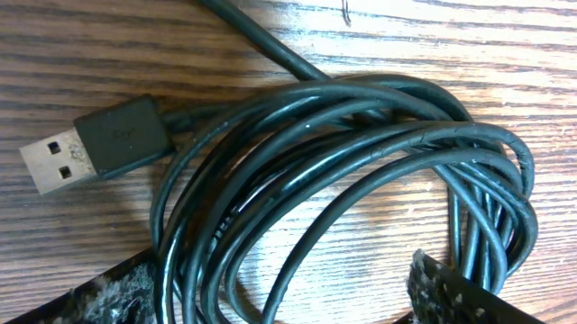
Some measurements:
Prompt: I need to know which of the point at <40, 27> and the point at <198, 274> is farther from the camera.
Response: The point at <198, 274>.

Prompt: Could you estimate how far the point at <206, 166> is from the camera (m)? Roughly is fine.
Response: 0.08 m.

Prompt: Depth to the point at <357, 43>, please. (in m) Roughly is fine.
Response: 0.08 m.

Prompt: What's the camera depth reading for the point at <476, 198> (m)? Roughly is fine.
Response: 0.10 m.

Prompt: need distance the point at <40, 27> to the point at <357, 43>
(in m) Roughly is fine.
Response: 0.07 m.

Prompt: How far is the point at <476, 198> away from the point at <198, 274> (m)? Roughly is fine.
Response: 0.09 m.

Prompt: If you measured straight from the point at <126, 38> to the point at <266, 190> with a ruler, what would you get (m)? Roughly is fine.
Response: 0.05 m.

Prompt: Quick one: depth of the point at <126, 38> (m)? Roughly is fine.
Response: 0.07 m.

